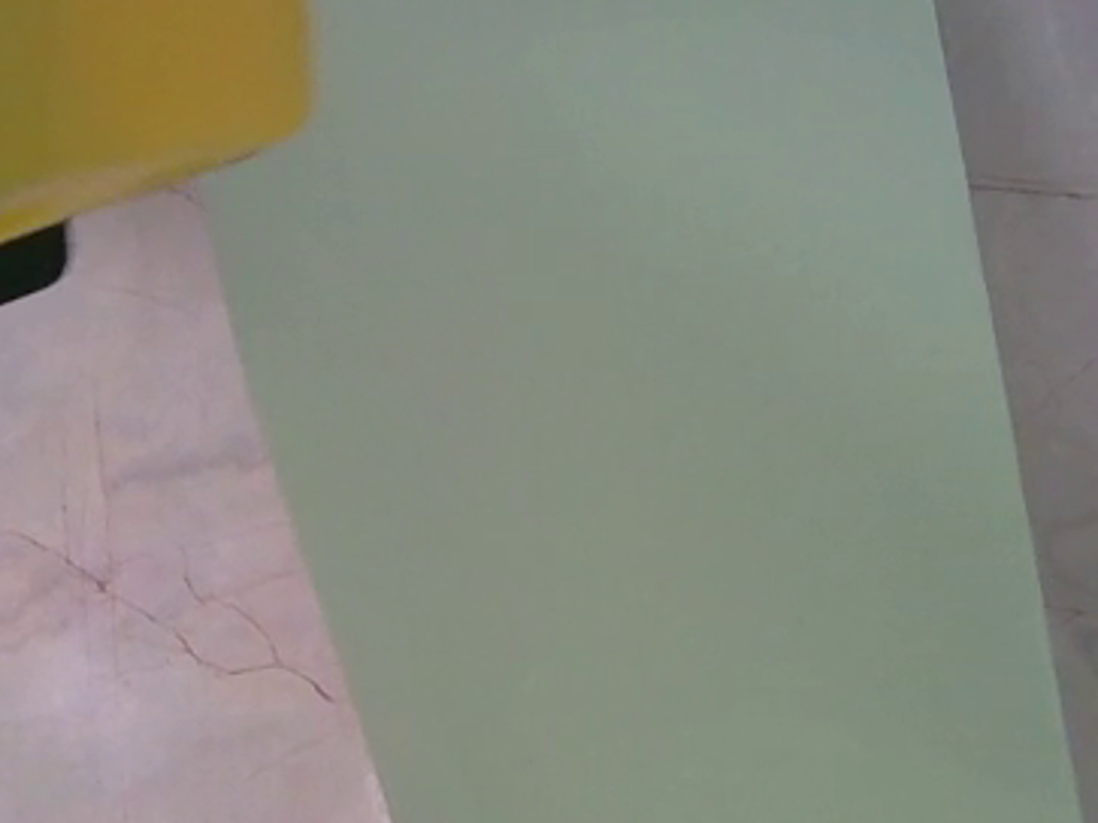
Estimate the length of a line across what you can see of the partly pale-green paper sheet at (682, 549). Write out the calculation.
Actual size ≈ 10.1 cm
Opposite edges: (328, 614), (1019, 489)
Apparent size = √((1019 − 328)² + (614 − 489)²) = 702 px
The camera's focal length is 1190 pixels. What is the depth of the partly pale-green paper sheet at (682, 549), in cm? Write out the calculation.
Distance = focal length × actual size / apparent size = 1190 × 10.1 / 702 = 17.1 cm
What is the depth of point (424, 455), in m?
0.180
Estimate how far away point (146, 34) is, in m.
0.055
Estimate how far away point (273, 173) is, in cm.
19.3
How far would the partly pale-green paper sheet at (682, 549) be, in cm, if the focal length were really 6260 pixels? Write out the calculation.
Distance = focal length × actual size / apparent size = 6260 × 10.1 / 702 = 90.1 cm
